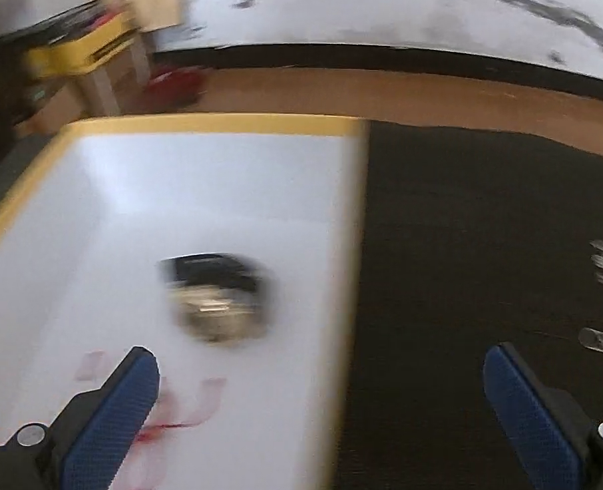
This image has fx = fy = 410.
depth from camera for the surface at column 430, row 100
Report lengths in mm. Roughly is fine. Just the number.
1355
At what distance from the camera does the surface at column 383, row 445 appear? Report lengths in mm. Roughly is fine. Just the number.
233
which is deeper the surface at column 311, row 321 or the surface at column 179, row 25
surface at column 179, row 25
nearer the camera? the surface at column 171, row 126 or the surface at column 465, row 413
surface at column 465, row 413
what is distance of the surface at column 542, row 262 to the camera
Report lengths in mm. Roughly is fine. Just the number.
315
